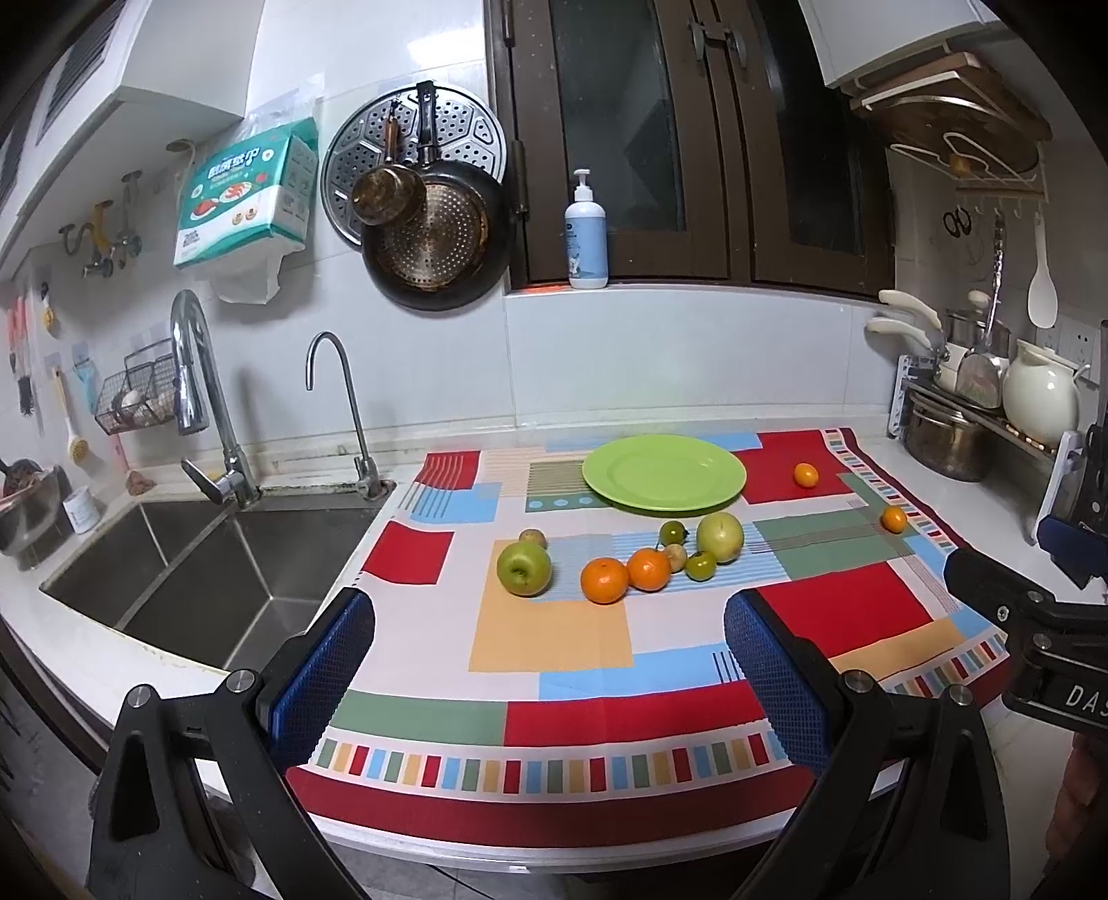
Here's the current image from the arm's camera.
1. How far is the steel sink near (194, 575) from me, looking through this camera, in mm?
The depth is 442 millimeters.
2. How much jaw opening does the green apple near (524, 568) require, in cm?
4.8 centimeters or so.
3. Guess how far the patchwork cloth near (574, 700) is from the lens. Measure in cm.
Roughly 27.1 centimeters.
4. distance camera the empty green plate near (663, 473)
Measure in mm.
It's roughly 566 millimeters from the lens.
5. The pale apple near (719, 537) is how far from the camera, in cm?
It's about 37.5 centimeters away.
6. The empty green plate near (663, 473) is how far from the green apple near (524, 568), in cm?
Around 28.2 centimeters, point to point.
